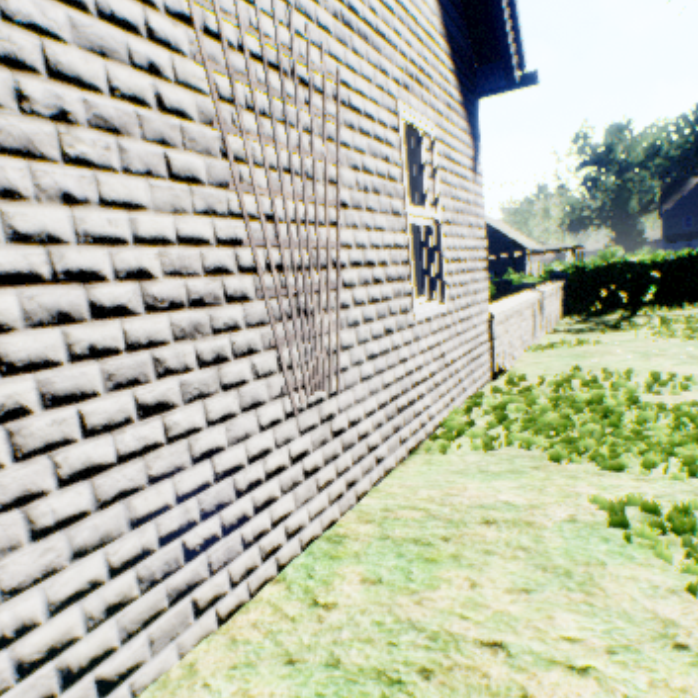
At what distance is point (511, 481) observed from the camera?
3.88 meters

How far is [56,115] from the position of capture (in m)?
1.87

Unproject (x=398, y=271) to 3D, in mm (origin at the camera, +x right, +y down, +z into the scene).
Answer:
(334, -531, 4784)

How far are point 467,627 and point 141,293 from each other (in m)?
1.62

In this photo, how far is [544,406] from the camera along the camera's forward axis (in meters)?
5.38

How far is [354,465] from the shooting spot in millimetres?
3812

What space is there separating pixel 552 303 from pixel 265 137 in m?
12.1

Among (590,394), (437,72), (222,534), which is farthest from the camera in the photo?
(437,72)

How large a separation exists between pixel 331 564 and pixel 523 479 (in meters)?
1.51

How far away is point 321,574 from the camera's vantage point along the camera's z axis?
2793mm

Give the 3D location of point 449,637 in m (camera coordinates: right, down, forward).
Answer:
(0.34, 0.99, 2.11)

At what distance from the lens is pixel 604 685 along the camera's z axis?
69.9 inches

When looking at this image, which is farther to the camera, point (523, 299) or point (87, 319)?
point (523, 299)

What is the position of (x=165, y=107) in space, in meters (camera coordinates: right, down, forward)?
(-0.68, -0.86, 2.37)

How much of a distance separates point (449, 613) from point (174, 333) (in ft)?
4.75

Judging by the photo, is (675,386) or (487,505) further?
(675,386)

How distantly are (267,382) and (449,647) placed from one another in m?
1.40

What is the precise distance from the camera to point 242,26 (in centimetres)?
287

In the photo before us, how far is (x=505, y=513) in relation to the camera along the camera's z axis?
11.0 feet

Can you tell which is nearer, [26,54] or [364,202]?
[26,54]

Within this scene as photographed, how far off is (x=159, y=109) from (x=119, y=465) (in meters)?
1.28

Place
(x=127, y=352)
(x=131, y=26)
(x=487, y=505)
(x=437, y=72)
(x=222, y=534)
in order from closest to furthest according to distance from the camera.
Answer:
(x=127, y=352) < (x=131, y=26) < (x=222, y=534) < (x=487, y=505) < (x=437, y=72)

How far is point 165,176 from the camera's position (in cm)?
233
